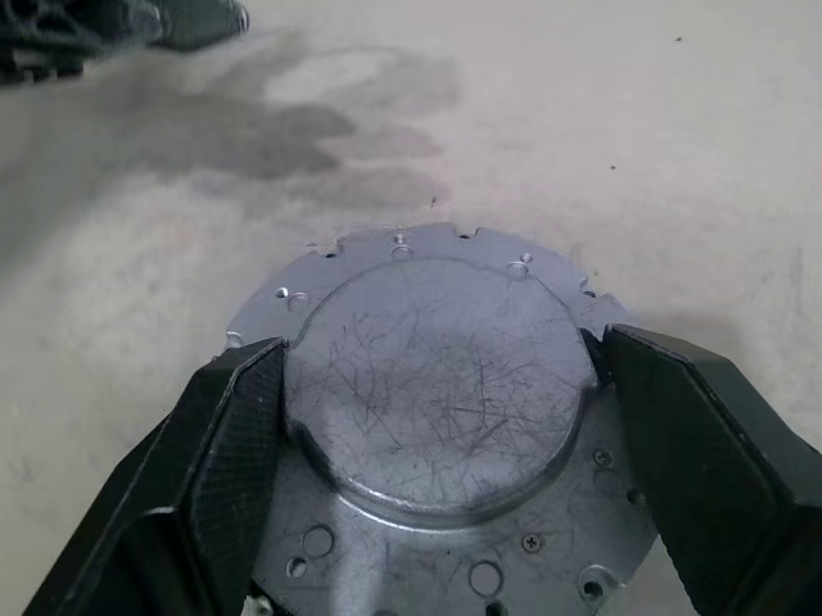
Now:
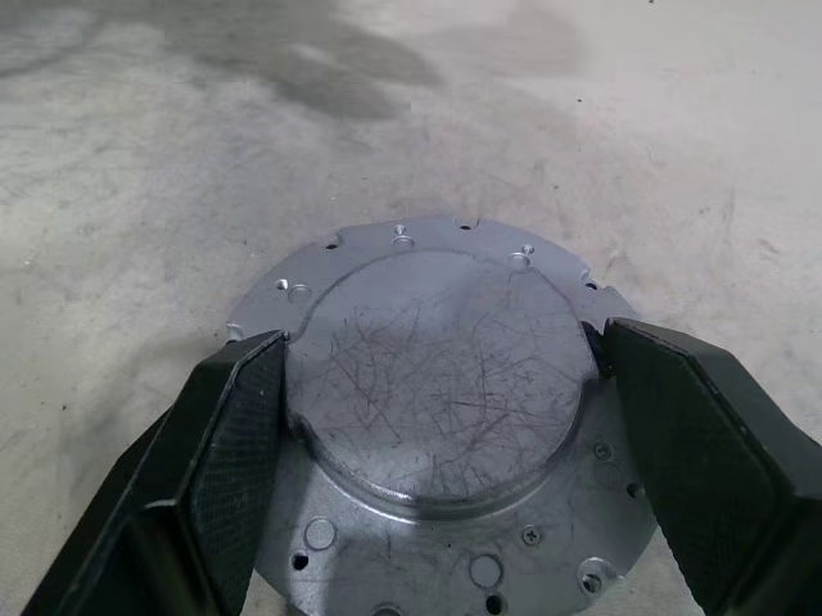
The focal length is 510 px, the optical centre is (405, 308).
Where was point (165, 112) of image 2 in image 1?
[208, 241]
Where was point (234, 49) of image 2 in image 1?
[267, 166]
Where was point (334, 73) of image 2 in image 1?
[361, 178]
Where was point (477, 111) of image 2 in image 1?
[504, 199]
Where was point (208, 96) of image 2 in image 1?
[246, 219]
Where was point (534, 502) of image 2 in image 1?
moved
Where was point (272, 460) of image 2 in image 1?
on the gripper
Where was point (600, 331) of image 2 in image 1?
on the gripper
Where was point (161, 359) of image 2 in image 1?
hidden
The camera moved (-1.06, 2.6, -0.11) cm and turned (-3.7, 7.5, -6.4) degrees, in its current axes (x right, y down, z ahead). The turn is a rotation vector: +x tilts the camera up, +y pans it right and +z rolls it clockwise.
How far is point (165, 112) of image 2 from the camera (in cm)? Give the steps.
Same point in image 1: (208, 241)
Lens distortion: small
With the camera's turn undone = (208, 241) rotated by (3.7, -7.5, 6.4) degrees = (135, 175)
Disparity in y = 175 - 112 = 63 px
Pixels from centre = 175 - 308 = -133 px
Depth = (focal length × move down - pixels from centre × move ahead) / disparity = (510 × 2.6 - (-133) × (-0.11)) / 63 = (1326 - 14.63) / 63 = 1311.37 / 63 = 20.8 cm
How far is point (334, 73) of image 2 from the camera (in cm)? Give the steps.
Same point in image 1: (361, 178)
Lens distortion: small
With the camera's turn undone = (361, 178) rotated by (3.7, -7.5, 6.4) degrees = (309, 131)
Disparity in y = 131 - 73 = 58 px
Pixels from centre = 131 - 308 = -177 px
Depth = (focal length × move down - pixels from centre × move ahead) / disparity = (510 × 2.6 - (-177) × (-0.11)) / 58 = (1326 - 19.47) / 58 = 1306.53 / 58 = 22.5 cm
